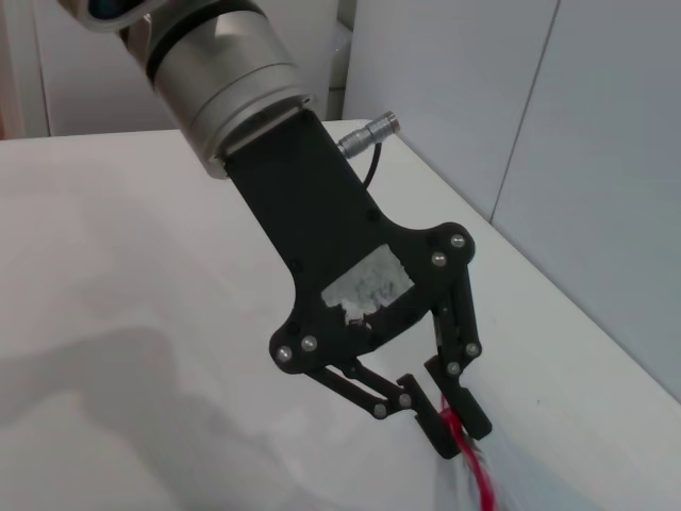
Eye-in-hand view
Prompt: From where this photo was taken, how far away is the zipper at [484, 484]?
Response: about 41.3cm

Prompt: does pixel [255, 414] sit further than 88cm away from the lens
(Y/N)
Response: N

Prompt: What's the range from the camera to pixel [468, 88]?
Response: about 67.7cm

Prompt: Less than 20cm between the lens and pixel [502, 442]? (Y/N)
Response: N

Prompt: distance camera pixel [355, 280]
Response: about 26.1cm

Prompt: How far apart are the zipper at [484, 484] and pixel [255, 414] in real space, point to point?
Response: about 15.5cm

